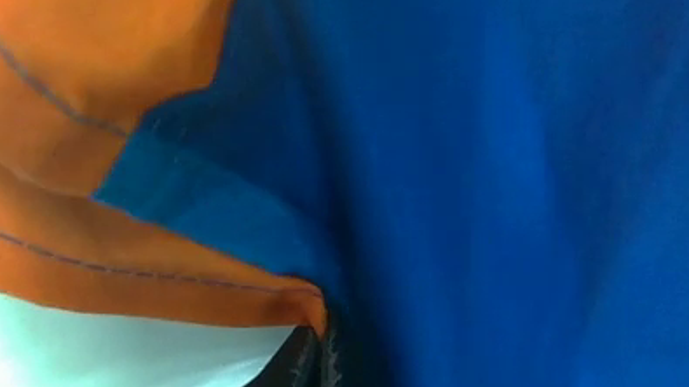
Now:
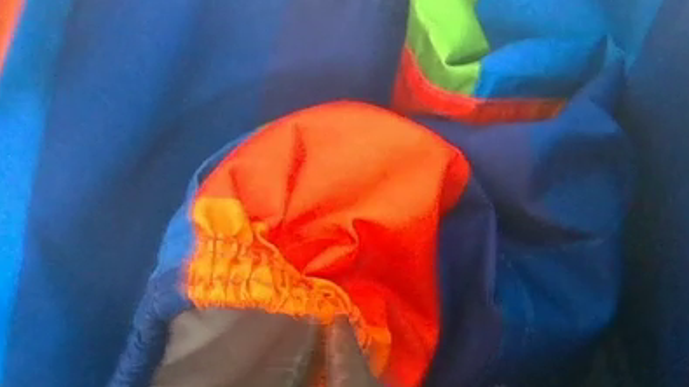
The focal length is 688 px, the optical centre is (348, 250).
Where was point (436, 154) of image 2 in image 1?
out of view
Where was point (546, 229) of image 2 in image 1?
out of view
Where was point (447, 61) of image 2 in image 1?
out of view
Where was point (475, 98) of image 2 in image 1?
out of view
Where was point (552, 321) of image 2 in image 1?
out of view
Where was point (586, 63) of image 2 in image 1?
out of view
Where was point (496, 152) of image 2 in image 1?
out of view
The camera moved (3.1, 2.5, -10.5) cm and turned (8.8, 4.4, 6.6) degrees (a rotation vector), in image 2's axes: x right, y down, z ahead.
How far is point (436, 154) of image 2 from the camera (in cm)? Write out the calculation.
Same point in image 1: out of view, so can't triangulate
Estimated depth ≈ 16.9 cm
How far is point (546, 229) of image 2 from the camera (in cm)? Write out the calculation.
Same point in image 1: out of view, so can't triangulate
Estimated depth ≈ 18.5 cm
